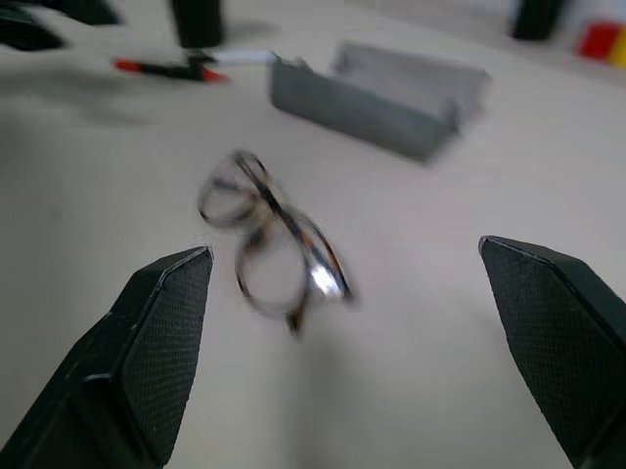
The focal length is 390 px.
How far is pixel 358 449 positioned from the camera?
0.435 feet

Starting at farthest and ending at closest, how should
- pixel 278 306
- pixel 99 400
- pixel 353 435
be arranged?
pixel 278 306, pixel 353 435, pixel 99 400

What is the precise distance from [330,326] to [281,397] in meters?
0.039

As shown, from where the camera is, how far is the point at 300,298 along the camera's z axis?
0.185m

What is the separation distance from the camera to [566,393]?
68mm

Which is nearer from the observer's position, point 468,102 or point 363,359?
point 363,359

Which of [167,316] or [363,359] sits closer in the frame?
[167,316]

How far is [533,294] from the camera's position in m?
0.078

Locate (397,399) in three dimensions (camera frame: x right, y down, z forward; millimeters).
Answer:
(33, 63, 147)

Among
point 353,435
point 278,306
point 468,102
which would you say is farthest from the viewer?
point 468,102

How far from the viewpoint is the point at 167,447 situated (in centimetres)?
6.8

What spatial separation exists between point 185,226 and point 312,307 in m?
0.094

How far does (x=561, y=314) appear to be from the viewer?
69 millimetres

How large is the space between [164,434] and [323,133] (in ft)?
0.905

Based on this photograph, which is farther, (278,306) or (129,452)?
(278,306)

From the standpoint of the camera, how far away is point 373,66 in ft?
1.238

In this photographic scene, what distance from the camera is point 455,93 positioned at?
13.10 inches

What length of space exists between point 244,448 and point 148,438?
8.1 cm

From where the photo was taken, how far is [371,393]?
0.149m

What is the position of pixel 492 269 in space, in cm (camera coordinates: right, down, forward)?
(4.5, 0.9, 9.5)

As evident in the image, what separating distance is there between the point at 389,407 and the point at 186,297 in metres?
0.099

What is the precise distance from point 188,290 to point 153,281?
1.2 centimetres

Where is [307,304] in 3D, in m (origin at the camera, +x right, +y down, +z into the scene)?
(-0.001, 0.033, 0.182)
